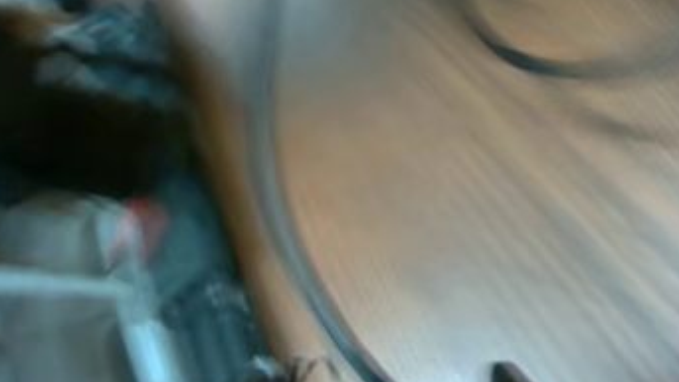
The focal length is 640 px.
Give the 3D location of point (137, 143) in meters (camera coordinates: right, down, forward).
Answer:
(-0.112, -0.027, 0.371)

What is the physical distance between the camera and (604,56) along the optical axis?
0.248 metres

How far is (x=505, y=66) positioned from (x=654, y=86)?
0.216 ft

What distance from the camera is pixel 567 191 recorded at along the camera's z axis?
25.0 centimetres

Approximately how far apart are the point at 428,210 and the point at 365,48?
0.098 metres

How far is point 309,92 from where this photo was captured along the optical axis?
14.06 inches

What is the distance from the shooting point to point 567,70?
25.7cm

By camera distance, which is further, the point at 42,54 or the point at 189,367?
the point at 189,367

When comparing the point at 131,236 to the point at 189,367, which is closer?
the point at 189,367

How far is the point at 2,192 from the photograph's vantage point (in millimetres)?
336

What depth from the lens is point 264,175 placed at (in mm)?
370

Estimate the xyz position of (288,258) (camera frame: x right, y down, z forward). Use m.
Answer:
(-0.026, 0.035, 0.346)

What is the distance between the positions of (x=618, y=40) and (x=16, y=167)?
10.97 inches

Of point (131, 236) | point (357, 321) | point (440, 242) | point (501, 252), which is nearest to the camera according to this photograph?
point (501, 252)

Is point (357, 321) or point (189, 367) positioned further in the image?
point (189, 367)

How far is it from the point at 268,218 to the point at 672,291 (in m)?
0.212

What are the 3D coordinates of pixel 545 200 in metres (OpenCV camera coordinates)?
(0.084, 0.004, 0.255)

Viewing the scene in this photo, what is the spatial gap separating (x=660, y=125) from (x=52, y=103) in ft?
0.914

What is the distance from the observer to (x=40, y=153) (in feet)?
1.067

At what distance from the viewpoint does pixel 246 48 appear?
402mm

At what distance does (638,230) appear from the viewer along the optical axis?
0.229 meters

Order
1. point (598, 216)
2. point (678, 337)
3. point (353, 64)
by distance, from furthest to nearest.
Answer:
point (353, 64), point (598, 216), point (678, 337)

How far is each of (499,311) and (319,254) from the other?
105 mm
